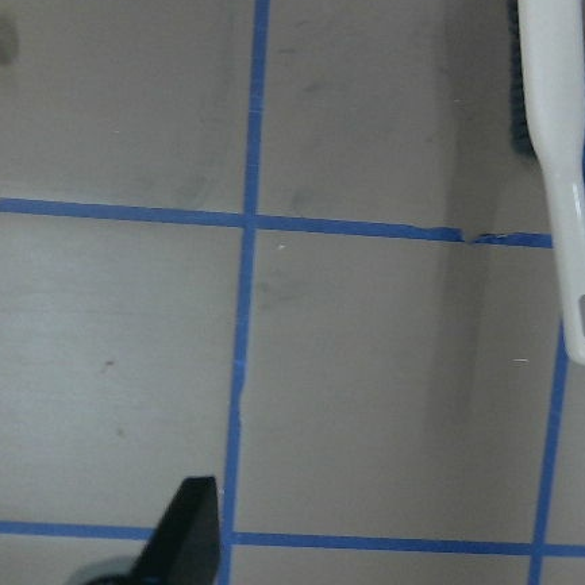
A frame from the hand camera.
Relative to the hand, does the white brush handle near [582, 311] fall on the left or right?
right
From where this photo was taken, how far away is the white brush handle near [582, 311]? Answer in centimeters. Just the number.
39.4
